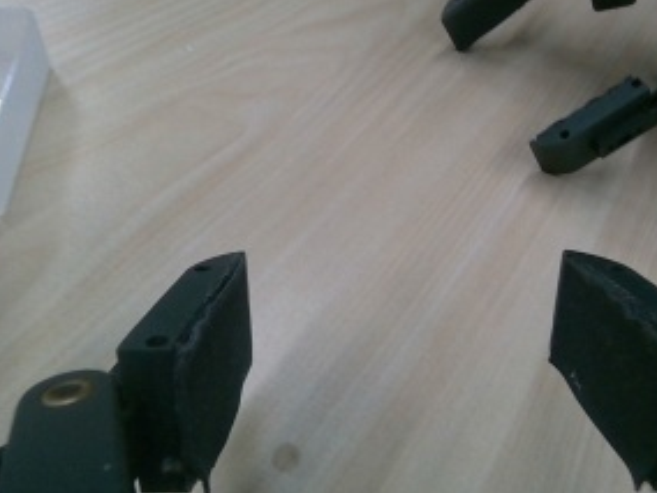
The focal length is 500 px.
<question>Can you tell how far the spot at pixel [315, 468] is from the camera, in centimeters?</question>
<answer>11.8 centimeters</answer>
<question>So how far is the spot at pixel [186, 431] from the spot at pixel [424, 420], in centimeters?</question>
<answer>7.6 centimeters</answer>
<question>Determine the additional camera distance of the spot at pixel [350, 399] over the spot at pixel [160, 413]. [centimeters]</question>
<answer>6.0 centimeters</answer>
<question>What's the distance between the spot at pixel [160, 413] and the spot at pixel [505, 290], in centimeters?</question>
<answer>11.7 centimeters</answer>
